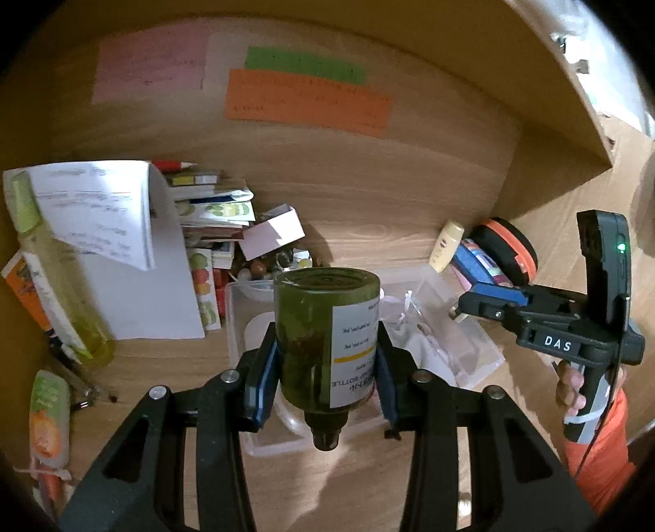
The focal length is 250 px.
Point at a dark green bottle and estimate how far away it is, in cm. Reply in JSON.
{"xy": [323, 335], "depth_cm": 8.2}
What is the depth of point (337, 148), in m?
0.30
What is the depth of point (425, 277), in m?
0.32
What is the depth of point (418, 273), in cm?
31.7
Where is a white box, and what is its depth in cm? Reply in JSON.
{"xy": [274, 233], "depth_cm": 26.9}
